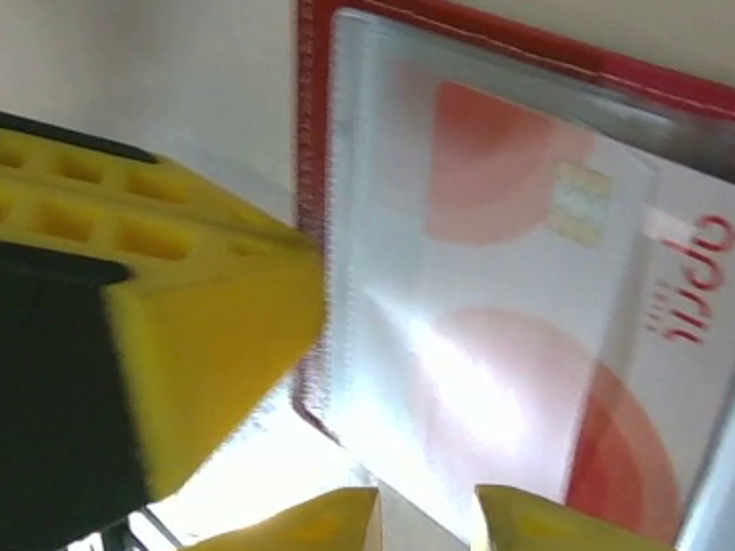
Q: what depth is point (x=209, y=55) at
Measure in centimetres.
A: 17.1 centimetres, roughly.
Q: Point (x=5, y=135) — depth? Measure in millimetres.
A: Around 130 millimetres.
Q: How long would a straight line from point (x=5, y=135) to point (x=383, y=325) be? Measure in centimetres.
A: roughly 7.3 centimetres
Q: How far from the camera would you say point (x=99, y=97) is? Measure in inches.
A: That's 8.5 inches.
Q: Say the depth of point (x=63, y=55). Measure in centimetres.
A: 22.1 centimetres.
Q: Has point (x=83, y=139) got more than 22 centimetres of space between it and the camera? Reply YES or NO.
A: NO
